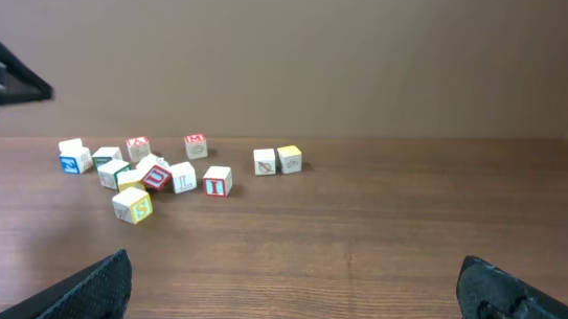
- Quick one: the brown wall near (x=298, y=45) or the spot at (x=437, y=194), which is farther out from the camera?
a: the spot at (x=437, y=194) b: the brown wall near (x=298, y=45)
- b
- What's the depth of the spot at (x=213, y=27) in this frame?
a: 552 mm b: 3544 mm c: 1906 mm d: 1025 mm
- a
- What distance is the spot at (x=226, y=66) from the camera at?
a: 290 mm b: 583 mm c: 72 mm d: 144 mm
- b
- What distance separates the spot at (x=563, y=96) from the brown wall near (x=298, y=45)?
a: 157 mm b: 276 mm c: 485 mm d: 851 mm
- c
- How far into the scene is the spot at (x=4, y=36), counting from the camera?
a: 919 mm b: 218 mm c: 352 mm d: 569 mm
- d
